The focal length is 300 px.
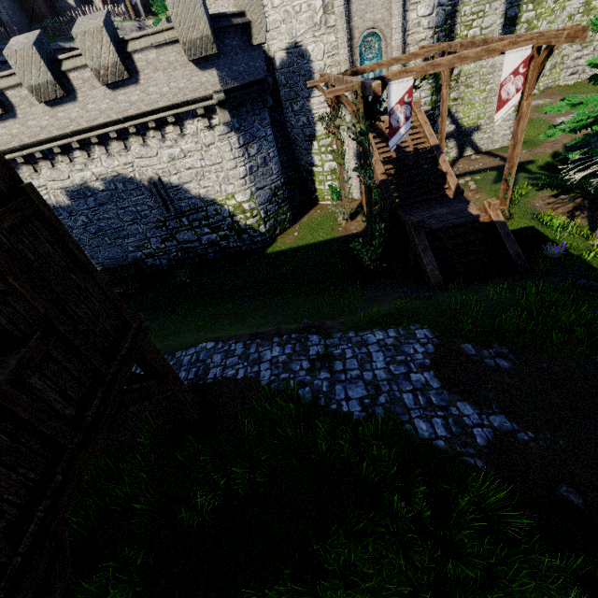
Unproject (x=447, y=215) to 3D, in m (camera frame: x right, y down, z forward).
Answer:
(6.28, -3.55, 12.69)

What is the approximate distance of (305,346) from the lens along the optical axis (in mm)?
7977

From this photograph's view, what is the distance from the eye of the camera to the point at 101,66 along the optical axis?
12.6 meters

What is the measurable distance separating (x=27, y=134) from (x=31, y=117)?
87cm

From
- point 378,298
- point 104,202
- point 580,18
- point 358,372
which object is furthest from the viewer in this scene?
point 580,18

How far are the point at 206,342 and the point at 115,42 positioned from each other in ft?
43.6

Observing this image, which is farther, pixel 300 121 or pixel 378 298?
pixel 300 121

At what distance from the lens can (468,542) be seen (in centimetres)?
435

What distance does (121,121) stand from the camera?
14.3m

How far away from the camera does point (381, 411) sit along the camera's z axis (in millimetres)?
5898

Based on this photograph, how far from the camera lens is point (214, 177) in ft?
54.5

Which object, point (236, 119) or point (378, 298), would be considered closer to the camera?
point (378, 298)

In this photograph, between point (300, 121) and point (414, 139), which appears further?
point (300, 121)

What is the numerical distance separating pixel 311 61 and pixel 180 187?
10387mm

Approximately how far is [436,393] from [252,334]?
202 inches

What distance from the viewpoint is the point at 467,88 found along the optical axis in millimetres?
20844

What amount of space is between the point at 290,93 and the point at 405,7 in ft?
24.2

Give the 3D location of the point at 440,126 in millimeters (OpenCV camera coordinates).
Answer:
(7849, -9558, 16578)

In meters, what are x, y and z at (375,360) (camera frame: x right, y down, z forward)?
(1.81, 1.46, 7.12)

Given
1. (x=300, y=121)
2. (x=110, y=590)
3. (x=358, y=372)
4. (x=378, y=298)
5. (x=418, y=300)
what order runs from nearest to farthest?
(x=110, y=590), (x=358, y=372), (x=418, y=300), (x=378, y=298), (x=300, y=121)

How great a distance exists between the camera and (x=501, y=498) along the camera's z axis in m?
4.75

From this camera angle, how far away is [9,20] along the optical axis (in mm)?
40062

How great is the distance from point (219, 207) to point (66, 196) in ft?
27.0
